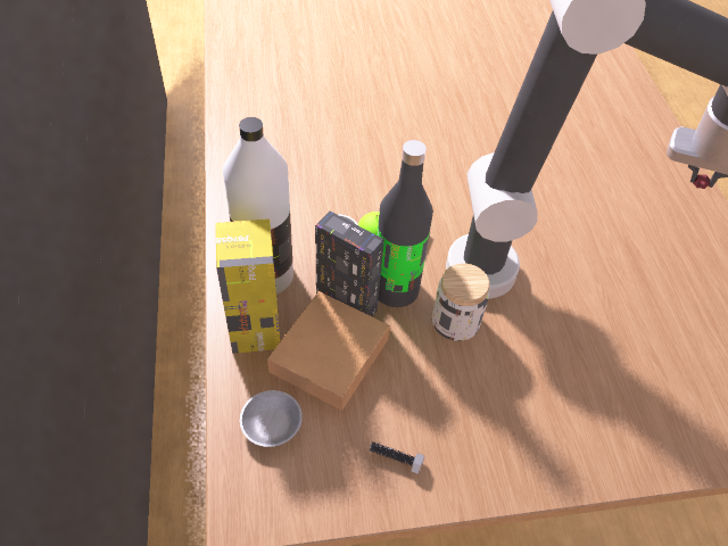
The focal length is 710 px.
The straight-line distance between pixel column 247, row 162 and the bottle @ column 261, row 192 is 45 mm.
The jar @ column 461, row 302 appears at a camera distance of 1018 mm.
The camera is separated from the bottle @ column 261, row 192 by 954 mm.
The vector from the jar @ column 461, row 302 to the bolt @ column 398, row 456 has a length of 233 mm.
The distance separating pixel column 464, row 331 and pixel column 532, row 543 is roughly 939 mm.
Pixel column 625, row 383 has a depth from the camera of 1064 mm.
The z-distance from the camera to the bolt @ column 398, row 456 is 958 mm.
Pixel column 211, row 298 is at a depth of 1127 mm.
